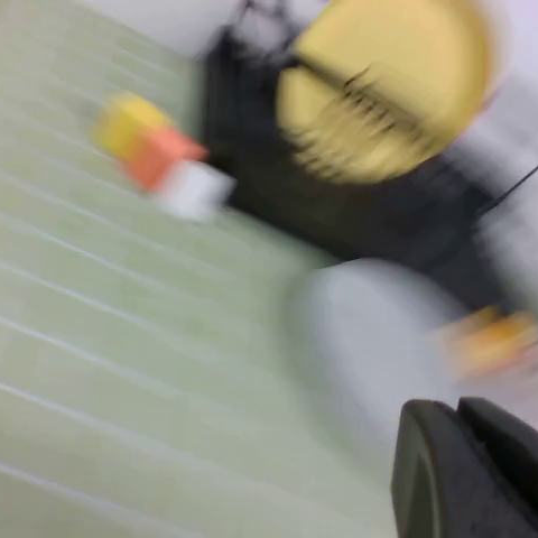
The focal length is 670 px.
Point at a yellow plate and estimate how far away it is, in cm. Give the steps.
Location: (421, 53)
Edge pixels: (279, 91), (485, 91)
Size in the image = 485 − 279 = 206 px
Physical size ≈ 19.0 cm
Distance = focal length × physical size / size in the image = 670 × 19.0 / 206 = 61.8 cm
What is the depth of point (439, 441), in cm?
9.5
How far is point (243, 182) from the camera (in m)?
0.539
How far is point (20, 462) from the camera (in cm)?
29.5
